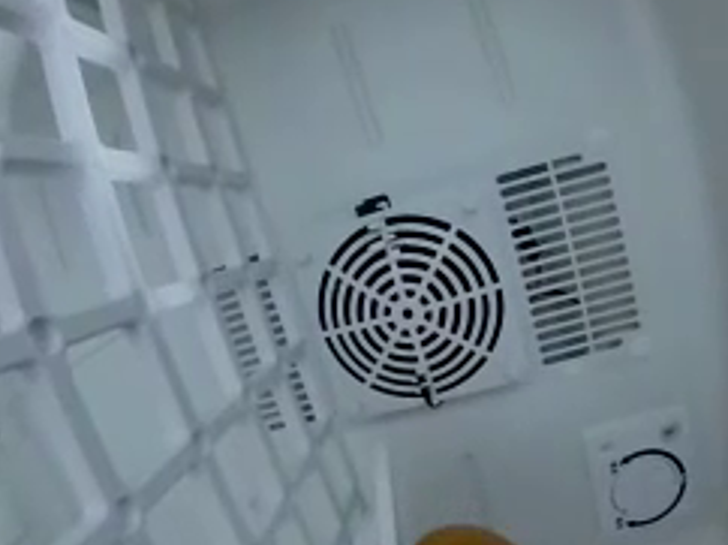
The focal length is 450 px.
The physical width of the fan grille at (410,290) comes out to 7.7 centimetres.
